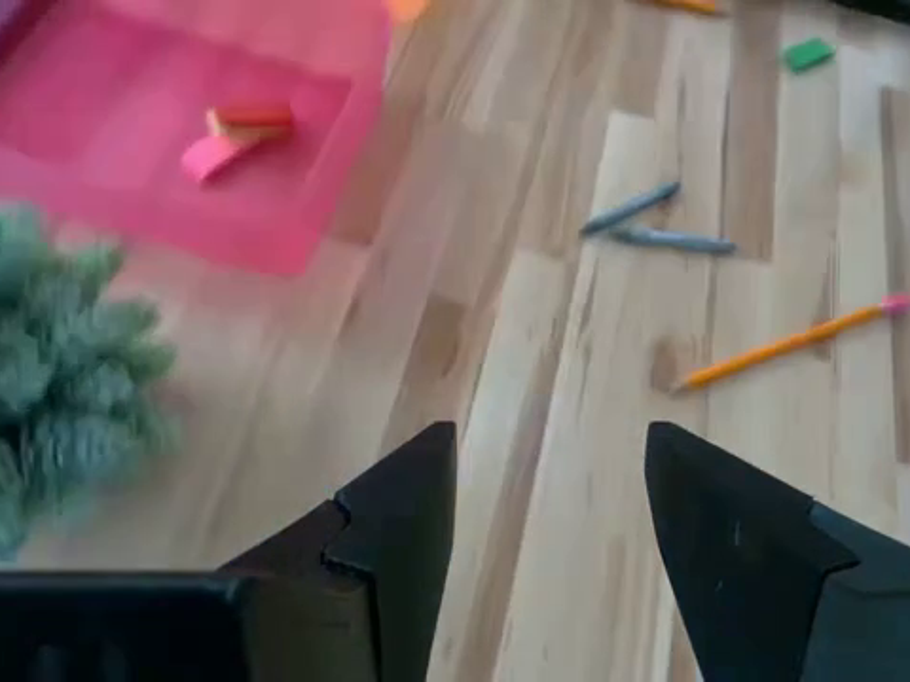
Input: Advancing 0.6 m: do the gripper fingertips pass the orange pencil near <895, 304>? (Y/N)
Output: Y
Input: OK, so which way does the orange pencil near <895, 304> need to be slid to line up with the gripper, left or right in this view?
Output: left
